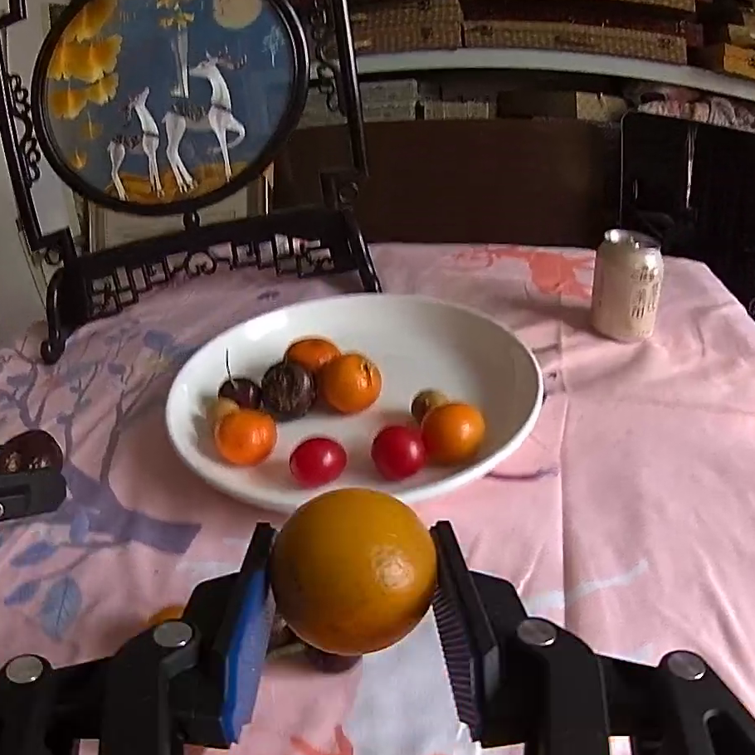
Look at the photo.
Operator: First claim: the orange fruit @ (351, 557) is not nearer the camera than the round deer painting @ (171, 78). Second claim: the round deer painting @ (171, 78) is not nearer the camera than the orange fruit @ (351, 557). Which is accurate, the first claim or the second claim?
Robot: the second claim
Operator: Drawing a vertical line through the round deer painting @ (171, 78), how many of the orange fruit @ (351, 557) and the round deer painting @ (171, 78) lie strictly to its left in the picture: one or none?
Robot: none
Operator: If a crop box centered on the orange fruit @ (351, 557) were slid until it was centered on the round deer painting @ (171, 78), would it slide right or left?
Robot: left
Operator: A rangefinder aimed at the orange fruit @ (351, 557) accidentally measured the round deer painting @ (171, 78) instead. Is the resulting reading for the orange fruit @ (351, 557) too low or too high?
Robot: too high
